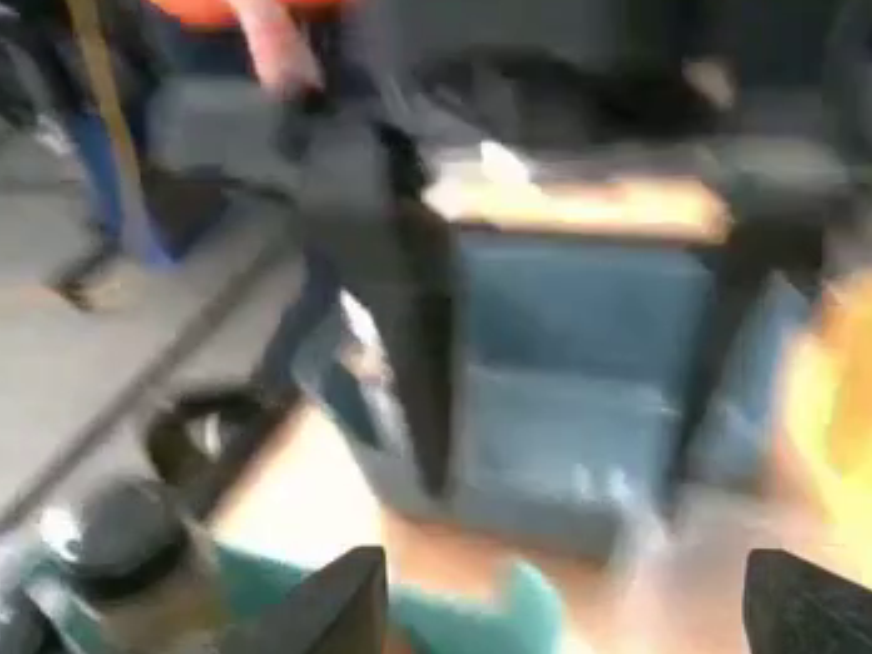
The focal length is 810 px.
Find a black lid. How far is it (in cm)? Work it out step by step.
Location: (114, 534)
Edge pixels: (63, 565), (176, 511)
Apparent span = √((176 − 63)² + (565 − 511)²) = 125 px
Physical span ≈ 3.9 cm
Depth = focal length × physical span / apparent span = 810 × 3.9 / 125 = 25.3 cm
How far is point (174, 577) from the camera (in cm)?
28.3
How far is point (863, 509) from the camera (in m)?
0.27
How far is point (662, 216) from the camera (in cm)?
59.4
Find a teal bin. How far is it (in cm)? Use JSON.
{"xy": [487, 645], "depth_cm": 29.2}
